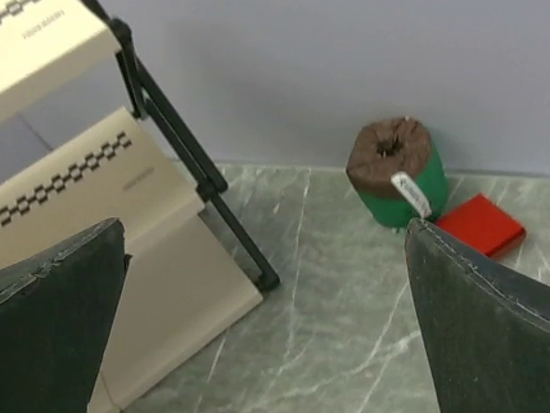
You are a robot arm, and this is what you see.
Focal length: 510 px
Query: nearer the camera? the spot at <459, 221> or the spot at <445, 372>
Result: The spot at <445, 372>
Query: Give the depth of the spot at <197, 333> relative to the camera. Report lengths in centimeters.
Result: 68.2 cm
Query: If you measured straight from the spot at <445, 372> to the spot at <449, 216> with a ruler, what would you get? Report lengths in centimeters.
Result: 59.3 cm
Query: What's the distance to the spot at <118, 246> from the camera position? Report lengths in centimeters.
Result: 14.5 cm
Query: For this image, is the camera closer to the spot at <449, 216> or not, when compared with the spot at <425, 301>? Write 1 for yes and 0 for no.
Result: 0
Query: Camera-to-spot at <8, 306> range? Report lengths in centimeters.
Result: 8.9 cm
